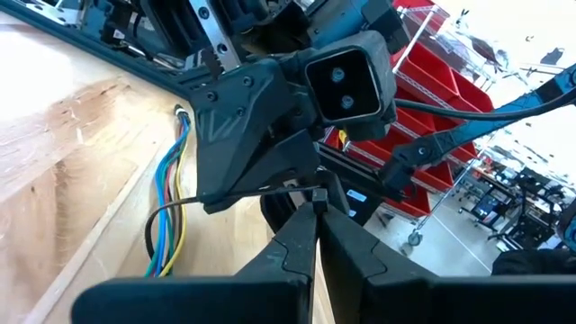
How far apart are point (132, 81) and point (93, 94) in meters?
0.110

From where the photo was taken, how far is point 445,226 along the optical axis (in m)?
3.808

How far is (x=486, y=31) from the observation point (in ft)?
7.438

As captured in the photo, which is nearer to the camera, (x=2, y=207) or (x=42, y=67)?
(x=2, y=207)

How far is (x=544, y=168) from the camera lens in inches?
143.85

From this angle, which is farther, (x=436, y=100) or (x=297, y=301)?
(x=436, y=100)

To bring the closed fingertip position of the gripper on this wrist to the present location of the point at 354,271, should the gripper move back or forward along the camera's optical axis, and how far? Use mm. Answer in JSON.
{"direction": "back", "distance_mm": 45}

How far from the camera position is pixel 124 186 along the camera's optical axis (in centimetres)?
22.4

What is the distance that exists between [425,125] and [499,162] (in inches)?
101.74

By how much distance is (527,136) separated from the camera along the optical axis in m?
3.653

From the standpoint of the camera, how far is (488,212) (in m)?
4.380

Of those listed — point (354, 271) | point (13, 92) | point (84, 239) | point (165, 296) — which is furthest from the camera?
point (13, 92)

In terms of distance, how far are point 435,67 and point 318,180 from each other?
8.117ft

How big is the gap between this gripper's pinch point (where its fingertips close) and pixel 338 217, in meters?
0.019

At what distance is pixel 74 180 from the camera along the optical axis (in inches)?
7.96

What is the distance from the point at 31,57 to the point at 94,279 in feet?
1.042

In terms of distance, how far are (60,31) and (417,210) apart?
285.0cm

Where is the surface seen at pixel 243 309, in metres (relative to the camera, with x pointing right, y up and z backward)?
(-0.006, -0.018, -0.035)

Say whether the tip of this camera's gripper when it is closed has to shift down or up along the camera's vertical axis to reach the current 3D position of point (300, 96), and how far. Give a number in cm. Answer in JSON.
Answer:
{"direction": "up", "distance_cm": 6.3}

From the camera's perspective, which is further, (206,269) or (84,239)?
(206,269)

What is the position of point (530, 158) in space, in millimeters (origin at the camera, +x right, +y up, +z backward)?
(3106, 78, -3731)

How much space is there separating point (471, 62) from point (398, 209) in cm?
145.2

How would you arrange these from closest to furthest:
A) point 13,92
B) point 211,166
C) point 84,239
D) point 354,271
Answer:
point 354,271 < point 211,166 < point 84,239 < point 13,92

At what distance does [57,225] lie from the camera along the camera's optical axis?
166mm

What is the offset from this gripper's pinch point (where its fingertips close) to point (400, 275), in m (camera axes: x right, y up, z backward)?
(0.012, -0.003, 0.052)

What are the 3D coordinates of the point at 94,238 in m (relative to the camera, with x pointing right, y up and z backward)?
(-0.117, -0.044, -0.172)

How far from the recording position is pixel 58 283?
140 mm
